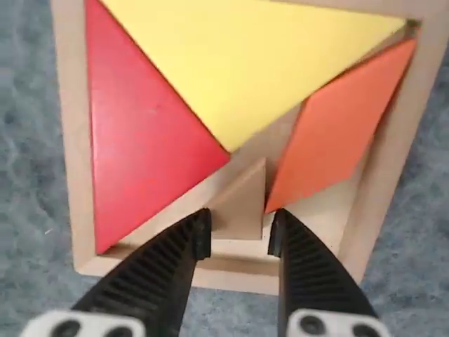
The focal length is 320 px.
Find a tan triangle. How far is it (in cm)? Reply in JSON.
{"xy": [243, 200], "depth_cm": 12.3}
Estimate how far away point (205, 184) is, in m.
0.12
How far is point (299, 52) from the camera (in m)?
0.10
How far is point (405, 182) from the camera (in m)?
0.13
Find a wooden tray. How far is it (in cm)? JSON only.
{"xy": [78, 141], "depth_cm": 11.2}
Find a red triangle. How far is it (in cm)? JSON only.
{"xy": [141, 141], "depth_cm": 11.1}
